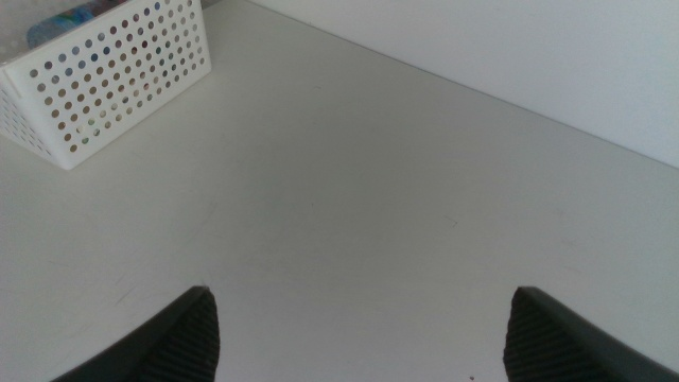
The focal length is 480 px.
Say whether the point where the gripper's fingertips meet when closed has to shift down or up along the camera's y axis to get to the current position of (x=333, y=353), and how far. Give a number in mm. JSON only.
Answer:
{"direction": "down", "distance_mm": 100}

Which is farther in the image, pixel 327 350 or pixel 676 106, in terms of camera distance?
pixel 676 106

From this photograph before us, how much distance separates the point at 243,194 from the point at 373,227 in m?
0.145

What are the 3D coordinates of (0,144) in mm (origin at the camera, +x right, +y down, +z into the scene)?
(-408, -55, 579)

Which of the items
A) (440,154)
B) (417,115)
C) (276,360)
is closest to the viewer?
(276,360)

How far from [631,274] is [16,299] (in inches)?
21.47

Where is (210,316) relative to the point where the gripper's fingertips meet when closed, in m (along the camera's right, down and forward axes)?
(-0.036, -0.003, -0.008)

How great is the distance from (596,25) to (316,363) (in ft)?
1.394

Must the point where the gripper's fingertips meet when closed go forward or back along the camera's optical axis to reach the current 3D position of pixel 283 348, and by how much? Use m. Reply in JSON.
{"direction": "forward", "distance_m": 0.271}

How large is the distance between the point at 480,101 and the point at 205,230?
14.73 inches

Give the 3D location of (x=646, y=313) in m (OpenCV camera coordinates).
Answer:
(0.255, 0.102, 0.400)

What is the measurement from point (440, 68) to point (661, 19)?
0.846ft

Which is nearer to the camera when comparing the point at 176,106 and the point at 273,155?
the point at 273,155

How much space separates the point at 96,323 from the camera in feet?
1.340

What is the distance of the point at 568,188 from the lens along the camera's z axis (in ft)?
1.651

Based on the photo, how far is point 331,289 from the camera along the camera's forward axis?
42.7 centimetres

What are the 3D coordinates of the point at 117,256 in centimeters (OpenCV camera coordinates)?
(-21.1, 6.2, 45.8)

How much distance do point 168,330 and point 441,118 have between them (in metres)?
0.538

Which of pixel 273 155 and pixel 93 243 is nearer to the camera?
pixel 93 243

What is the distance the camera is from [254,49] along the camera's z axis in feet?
2.371

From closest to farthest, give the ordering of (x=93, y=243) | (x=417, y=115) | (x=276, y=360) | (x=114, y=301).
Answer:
1. (x=276, y=360)
2. (x=114, y=301)
3. (x=93, y=243)
4. (x=417, y=115)

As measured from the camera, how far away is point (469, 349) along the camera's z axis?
1.259 feet

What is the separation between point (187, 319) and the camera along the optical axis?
96 mm

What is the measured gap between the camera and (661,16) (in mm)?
445

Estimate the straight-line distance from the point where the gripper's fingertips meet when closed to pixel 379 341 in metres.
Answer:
0.289

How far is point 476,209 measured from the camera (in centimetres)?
48.7

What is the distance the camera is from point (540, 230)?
0.465m
